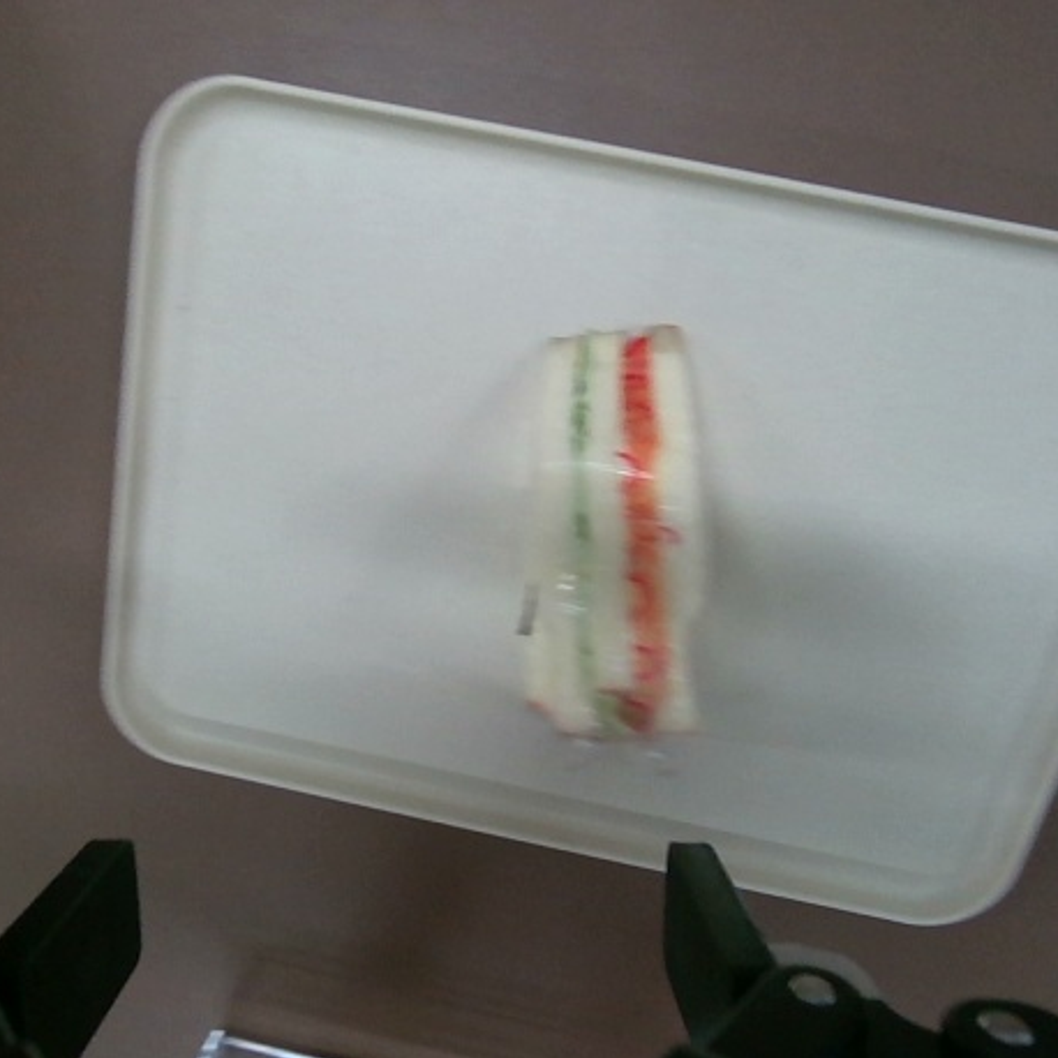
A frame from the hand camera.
* **the sandwich camera depth:** 0.297 meters
* **the sandwich width, estimated:** 0.060 meters
* **the sandwich maximum length:** 0.144 meters
